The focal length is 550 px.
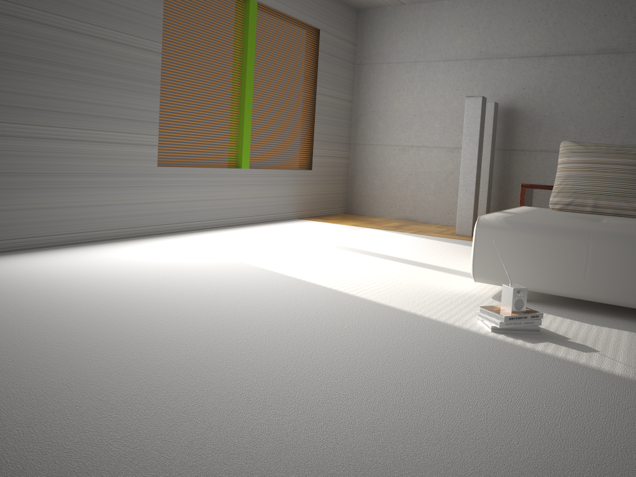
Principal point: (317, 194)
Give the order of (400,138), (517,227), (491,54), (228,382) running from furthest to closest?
(400,138), (491,54), (517,227), (228,382)

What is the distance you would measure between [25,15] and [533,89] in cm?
583

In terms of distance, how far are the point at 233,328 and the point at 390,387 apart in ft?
2.94

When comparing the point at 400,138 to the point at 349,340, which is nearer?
the point at 349,340

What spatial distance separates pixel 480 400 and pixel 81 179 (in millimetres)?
3756

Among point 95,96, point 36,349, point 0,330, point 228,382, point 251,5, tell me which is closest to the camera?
point 228,382

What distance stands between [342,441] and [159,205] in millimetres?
4085

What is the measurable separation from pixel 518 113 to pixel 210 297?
216 inches

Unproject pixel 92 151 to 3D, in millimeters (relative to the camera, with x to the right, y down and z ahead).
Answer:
(-1911, -367, 4648)

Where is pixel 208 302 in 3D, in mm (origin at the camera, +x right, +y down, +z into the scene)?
(-608, 601, 3065)

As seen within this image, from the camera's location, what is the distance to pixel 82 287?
10.6ft

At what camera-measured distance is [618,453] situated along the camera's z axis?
1.66 m

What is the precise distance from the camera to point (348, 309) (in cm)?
308

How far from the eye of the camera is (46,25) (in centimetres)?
421

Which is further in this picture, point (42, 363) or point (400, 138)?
point (400, 138)

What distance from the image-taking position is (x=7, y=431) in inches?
62.3

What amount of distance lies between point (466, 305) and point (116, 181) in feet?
10.5

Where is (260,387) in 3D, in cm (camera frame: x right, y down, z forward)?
(-21, 70, 198)

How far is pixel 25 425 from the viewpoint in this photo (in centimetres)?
162

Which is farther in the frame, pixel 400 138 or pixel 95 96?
pixel 400 138

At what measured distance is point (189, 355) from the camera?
88.5 inches

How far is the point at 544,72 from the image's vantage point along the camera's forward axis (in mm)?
7058

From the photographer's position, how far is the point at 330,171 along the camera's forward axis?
810 cm
